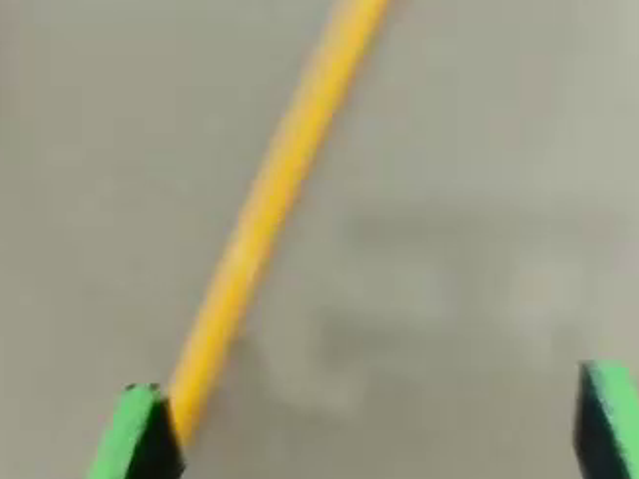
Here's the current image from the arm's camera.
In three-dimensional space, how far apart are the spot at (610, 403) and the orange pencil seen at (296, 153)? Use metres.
0.123

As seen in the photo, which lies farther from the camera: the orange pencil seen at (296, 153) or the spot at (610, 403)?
orange pencil seen at (296, 153)

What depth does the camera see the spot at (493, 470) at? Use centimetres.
19.4

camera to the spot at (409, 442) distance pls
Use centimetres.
19.9

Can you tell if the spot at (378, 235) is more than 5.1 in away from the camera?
yes

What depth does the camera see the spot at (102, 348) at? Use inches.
8.5

